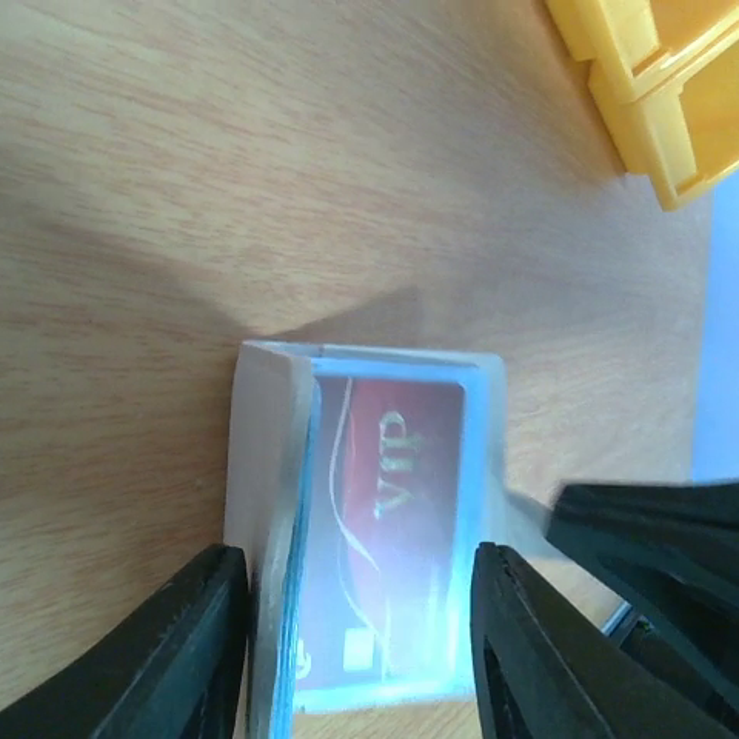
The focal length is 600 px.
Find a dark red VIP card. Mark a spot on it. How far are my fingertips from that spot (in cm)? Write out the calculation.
Where the fingertips would meet: at (359, 578), depth ≈ 9.5 cm
Dark red VIP card: at (385, 462), depth ≈ 16.3 cm
Forward = object depth − fingertip depth = 16.3 − 9.5 = 6.8 cm
Right of the fingertips ≈ 0.8 cm
Down from the fingertips ≈ -0.7 cm
Distance = √(forward² + right² + down²) = √(6.8² + 0.8² + (-0.7)²) = 6.9 cm
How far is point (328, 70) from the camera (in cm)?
17.2
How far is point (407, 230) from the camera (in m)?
0.208
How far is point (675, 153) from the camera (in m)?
0.343
